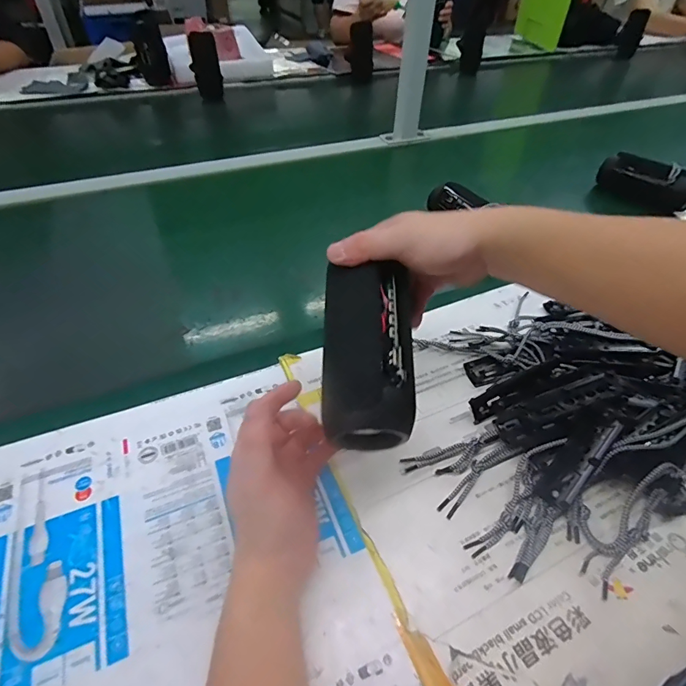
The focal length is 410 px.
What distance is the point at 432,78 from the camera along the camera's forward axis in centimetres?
145.2

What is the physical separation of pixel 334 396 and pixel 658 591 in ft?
0.93

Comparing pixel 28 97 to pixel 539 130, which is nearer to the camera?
pixel 539 130

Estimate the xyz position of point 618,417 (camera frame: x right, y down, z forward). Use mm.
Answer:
(234, 63, 351)

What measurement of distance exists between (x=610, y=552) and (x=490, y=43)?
2043 mm

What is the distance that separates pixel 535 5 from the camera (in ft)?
5.34

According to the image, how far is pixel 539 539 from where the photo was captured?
1.098 feet

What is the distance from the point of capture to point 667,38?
1751 millimetres

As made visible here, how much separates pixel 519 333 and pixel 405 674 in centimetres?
34.0

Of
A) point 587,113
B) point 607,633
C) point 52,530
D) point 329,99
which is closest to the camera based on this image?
point 607,633

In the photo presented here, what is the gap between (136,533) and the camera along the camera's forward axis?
338 mm

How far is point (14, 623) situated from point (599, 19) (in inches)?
95.84

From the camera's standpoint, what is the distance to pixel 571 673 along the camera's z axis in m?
0.28

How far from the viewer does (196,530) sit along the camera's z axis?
1.114 feet

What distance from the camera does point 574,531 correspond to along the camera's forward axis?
34.0 centimetres

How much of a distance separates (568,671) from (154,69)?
1.53 meters

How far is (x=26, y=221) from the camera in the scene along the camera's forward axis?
0.68 meters

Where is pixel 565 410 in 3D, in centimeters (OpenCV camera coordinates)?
(19.8, 6.0, 36.7)

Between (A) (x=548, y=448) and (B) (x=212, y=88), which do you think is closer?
(A) (x=548, y=448)

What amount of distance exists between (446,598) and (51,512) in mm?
330

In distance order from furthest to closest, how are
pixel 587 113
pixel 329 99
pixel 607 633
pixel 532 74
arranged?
1. pixel 532 74
2. pixel 329 99
3. pixel 587 113
4. pixel 607 633

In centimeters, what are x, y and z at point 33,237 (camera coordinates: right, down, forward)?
(-50.5, -17.2, 67.6)

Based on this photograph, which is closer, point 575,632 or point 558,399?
point 575,632
